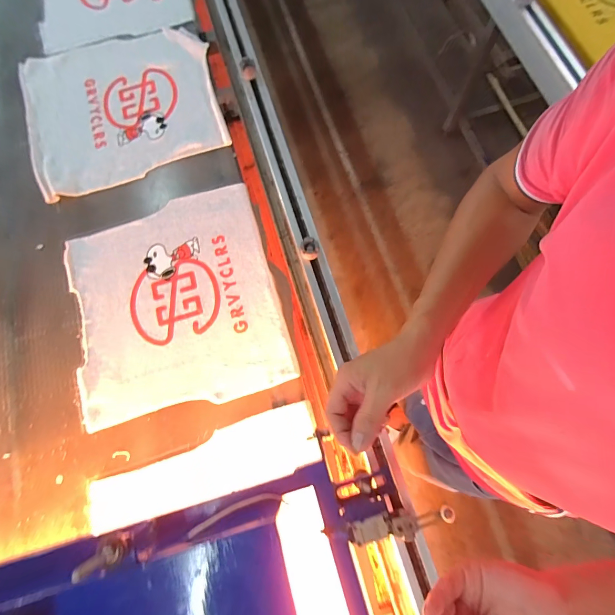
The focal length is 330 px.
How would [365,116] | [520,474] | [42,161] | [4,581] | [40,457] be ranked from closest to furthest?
[520,474], [4,581], [40,457], [42,161], [365,116]

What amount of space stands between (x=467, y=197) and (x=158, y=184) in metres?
0.671

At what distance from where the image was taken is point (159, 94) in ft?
2.684

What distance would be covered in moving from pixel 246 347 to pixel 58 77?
864 mm

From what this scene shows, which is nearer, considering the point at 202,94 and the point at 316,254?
the point at 316,254

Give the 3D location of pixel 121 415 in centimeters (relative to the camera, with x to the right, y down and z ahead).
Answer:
(-35.7, 20.7, 63.2)

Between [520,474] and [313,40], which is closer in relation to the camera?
[520,474]

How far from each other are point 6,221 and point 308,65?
1.649m

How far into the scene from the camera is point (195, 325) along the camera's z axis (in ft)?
2.209

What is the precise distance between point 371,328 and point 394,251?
36.9 cm

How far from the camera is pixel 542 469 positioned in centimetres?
31.5

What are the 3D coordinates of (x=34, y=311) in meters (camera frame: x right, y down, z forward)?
(-0.567, 0.008, 0.687)

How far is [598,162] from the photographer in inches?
8.01

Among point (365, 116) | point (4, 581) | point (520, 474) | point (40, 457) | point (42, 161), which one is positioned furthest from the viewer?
point (365, 116)

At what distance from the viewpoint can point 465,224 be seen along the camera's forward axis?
0.379m

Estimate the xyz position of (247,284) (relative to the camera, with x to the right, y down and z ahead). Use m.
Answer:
(-0.126, -0.048, 0.693)

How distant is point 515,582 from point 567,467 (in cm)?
10.7

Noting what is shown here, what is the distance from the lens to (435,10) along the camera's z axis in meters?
1.655

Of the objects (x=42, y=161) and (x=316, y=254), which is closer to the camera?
(x=316, y=254)

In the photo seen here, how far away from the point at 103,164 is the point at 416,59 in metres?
1.694

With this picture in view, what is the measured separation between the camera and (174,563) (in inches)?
16.94

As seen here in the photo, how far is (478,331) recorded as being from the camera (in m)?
0.408

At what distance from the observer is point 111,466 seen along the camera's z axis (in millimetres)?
607
